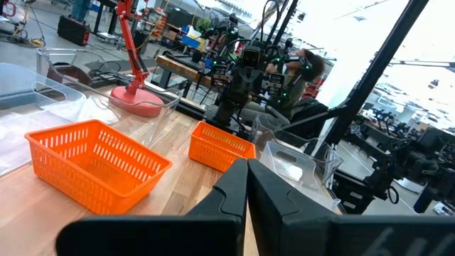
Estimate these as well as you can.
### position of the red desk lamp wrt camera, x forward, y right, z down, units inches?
(24.4, -9.6, -3.0)

